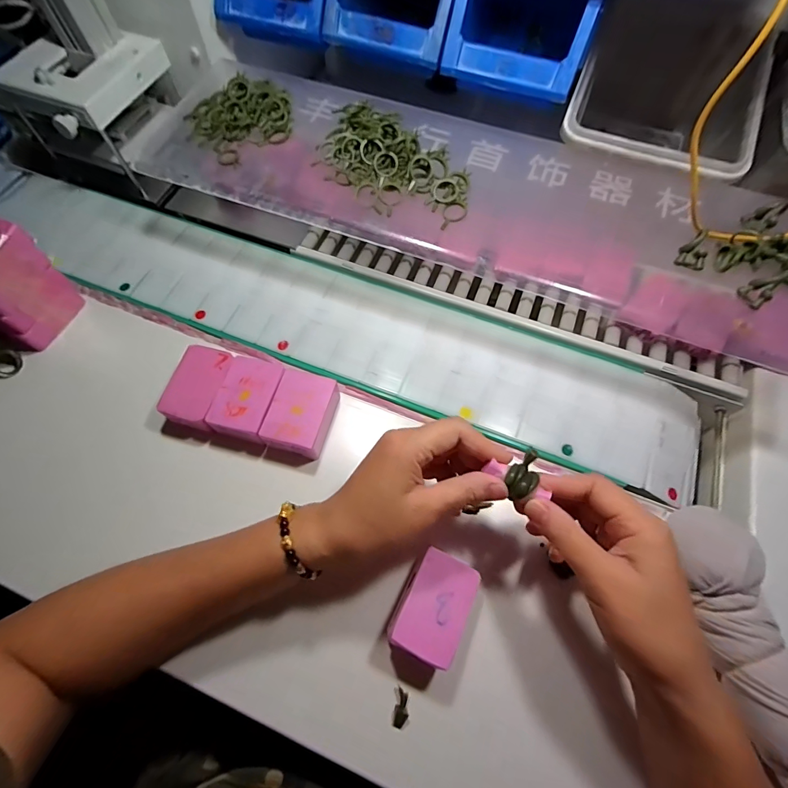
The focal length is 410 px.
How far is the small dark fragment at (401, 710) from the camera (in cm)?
28.8
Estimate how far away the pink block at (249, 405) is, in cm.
36.6
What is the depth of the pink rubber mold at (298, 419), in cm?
36.1
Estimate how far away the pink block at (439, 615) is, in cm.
29.9
